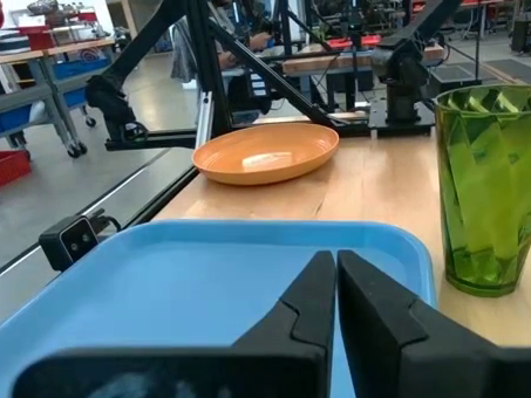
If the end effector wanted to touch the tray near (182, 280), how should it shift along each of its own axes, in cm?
left 12.9, down 14.5, forward 23.9
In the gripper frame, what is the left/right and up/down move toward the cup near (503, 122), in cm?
right 12.2, up 2.3
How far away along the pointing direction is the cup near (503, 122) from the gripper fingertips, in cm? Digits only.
15.7
